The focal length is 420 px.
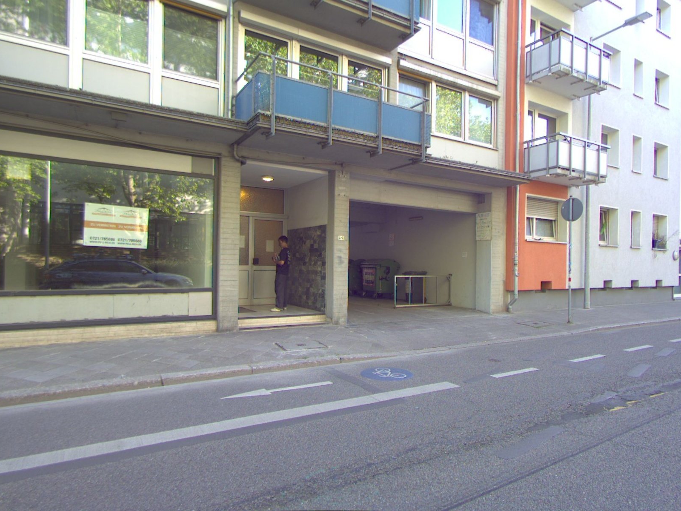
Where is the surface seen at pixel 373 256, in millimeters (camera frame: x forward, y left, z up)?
(15991, -1233, -19)

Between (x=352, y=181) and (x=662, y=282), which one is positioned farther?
(x=662, y=282)

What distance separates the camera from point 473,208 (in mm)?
12622

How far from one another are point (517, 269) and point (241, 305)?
8121 mm

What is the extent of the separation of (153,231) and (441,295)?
36.3ft

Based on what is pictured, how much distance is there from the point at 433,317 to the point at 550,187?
20.4 feet

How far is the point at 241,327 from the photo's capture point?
8356 millimetres

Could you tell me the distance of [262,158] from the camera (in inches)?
336

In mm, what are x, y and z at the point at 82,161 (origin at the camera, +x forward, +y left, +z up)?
(7006, 4369, 1526)

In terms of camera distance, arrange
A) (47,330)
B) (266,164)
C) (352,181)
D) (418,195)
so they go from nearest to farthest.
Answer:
1. (47,330)
2. (266,164)
3. (352,181)
4. (418,195)

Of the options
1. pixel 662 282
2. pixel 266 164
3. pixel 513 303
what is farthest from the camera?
pixel 662 282

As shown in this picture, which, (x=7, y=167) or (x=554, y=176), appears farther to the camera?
(x=554, y=176)

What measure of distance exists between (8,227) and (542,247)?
15.0m

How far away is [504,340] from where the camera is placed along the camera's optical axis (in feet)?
28.0

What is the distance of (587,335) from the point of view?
9.19m

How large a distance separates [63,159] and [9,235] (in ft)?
17.7

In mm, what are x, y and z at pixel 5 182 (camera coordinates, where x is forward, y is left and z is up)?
(10466, 8501, 1785)

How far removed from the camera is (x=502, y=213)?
12.4m

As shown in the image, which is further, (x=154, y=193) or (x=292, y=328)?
(x=154, y=193)

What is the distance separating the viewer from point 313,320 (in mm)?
9214

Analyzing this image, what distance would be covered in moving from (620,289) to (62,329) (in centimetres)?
1775

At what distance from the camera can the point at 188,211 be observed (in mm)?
9898

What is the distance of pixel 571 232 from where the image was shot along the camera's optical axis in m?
14.1
